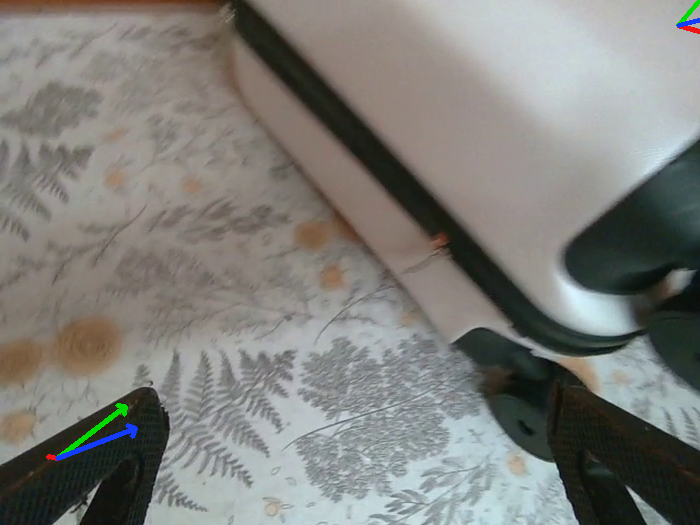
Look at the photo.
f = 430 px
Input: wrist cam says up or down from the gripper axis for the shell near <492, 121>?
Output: up
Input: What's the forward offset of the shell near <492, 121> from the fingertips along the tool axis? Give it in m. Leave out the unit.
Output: 0.115
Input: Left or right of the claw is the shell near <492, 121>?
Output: right
